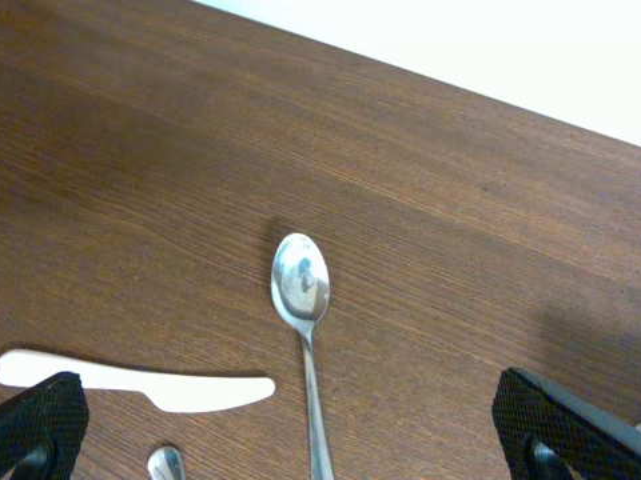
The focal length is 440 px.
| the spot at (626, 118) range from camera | 40 cm |
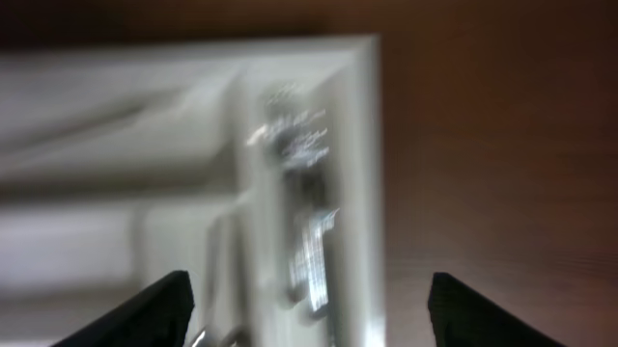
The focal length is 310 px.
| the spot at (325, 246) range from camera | 29 cm |
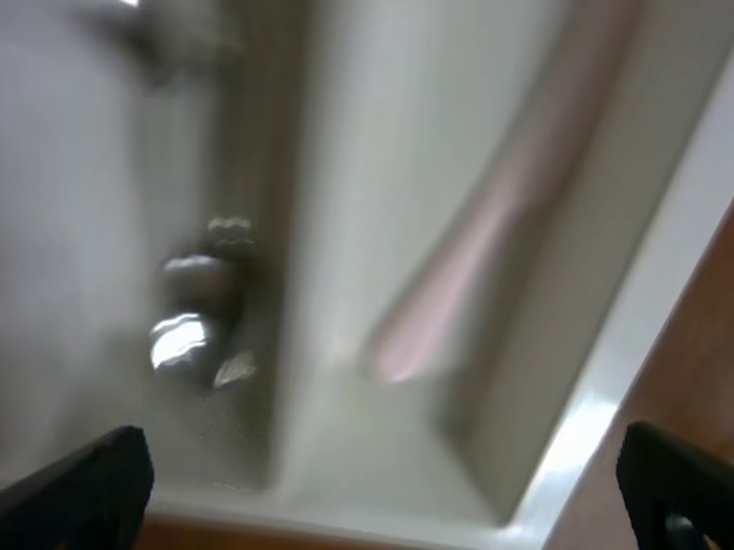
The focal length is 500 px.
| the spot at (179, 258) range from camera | 21 cm |
